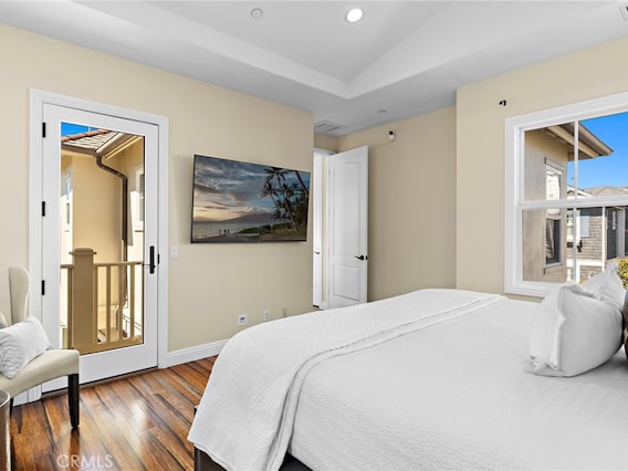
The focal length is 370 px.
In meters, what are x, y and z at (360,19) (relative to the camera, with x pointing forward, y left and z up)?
(3.20, -0.40, 1.86)

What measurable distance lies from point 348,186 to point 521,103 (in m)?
2.32

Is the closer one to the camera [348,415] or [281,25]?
[348,415]

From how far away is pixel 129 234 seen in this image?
3.11 metres

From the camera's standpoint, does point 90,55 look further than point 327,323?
Yes

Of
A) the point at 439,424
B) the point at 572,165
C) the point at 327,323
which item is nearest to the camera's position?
the point at 439,424

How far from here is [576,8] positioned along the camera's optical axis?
258 centimetres

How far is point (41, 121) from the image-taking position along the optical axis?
8.73 ft

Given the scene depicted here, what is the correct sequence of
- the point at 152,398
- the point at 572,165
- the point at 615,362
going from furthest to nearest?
1. the point at 572,165
2. the point at 152,398
3. the point at 615,362

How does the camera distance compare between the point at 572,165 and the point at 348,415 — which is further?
the point at 572,165

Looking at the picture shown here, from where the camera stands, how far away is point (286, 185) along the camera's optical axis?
13.6 feet

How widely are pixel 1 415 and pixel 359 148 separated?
4.35m

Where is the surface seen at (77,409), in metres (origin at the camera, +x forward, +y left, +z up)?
(2.21, 1.45, -1.07)

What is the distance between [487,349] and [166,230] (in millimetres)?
2813

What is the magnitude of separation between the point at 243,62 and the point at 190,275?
2.00 meters

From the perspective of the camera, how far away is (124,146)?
3101 mm

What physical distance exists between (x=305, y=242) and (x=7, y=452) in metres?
3.30

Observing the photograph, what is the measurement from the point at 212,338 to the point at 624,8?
412 cm

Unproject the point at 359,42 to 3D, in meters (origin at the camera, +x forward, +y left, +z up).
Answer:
(3.44, -0.42, 1.79)

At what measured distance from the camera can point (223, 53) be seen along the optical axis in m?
3.07

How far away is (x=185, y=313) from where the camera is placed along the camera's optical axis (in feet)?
11.3

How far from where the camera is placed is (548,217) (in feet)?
10.7

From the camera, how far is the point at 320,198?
5948 mm
